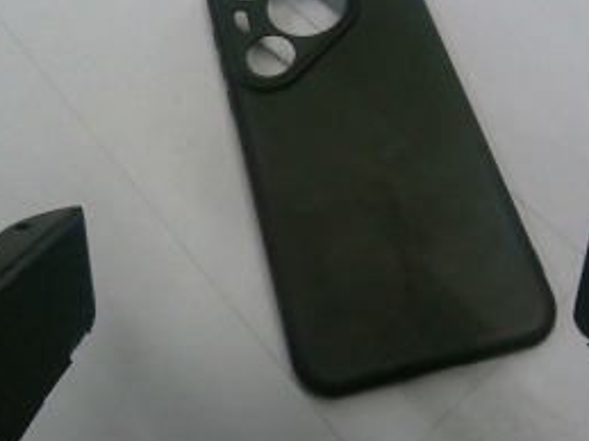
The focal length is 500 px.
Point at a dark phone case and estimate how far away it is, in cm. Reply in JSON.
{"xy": [412, 285], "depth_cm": 14.8}
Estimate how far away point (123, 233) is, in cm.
17.4
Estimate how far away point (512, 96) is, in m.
0.172
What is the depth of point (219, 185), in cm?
17.6
